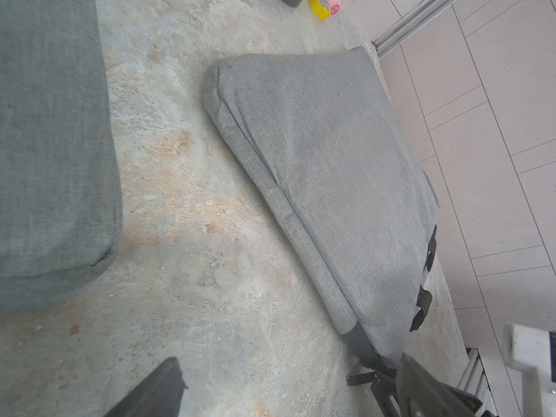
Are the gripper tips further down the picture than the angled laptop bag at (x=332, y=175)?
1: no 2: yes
2: yes
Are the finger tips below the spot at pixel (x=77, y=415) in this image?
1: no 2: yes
1: no
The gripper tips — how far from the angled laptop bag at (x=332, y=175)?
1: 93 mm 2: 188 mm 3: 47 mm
2: 188 mm
